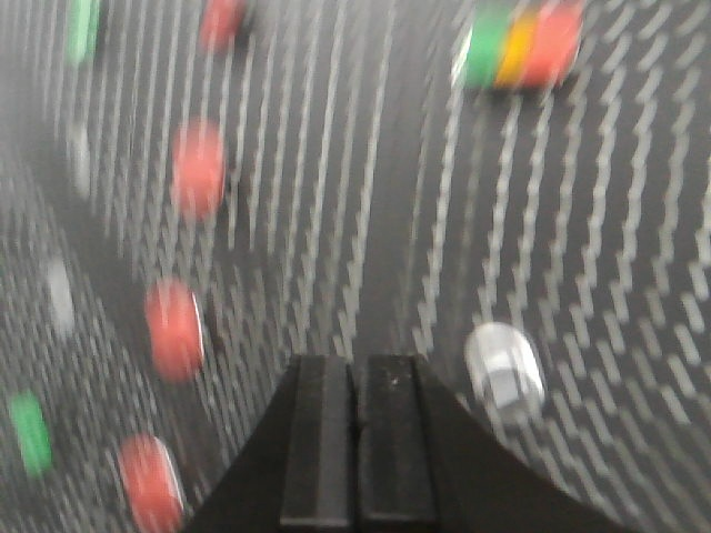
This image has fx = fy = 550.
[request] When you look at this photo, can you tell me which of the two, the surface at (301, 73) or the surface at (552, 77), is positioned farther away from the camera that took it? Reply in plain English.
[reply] It would be the surface at (301, 73).
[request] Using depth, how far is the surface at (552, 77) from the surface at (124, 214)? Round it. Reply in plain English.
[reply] About 0.31 m.
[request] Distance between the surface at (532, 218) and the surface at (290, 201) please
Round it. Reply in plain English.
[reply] Around 0.15 m.
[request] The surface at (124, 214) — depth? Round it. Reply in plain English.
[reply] The depth is 0.41 m.
